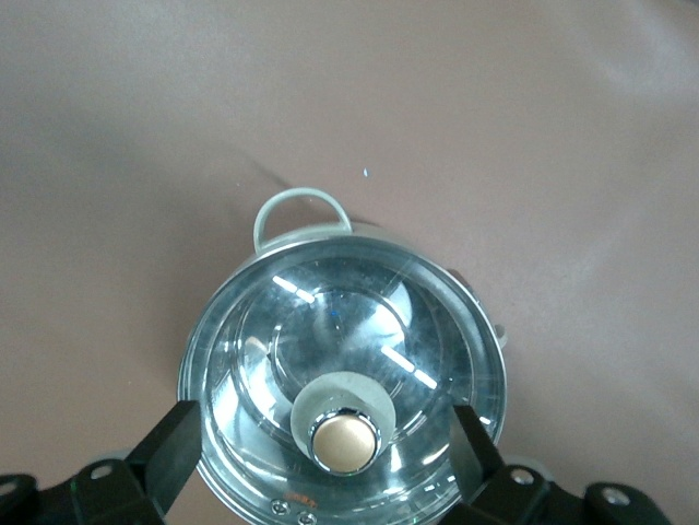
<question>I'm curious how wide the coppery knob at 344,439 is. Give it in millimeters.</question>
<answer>39 mm</answer>
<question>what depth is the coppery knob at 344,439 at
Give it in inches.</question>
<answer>9.8 in</answer>
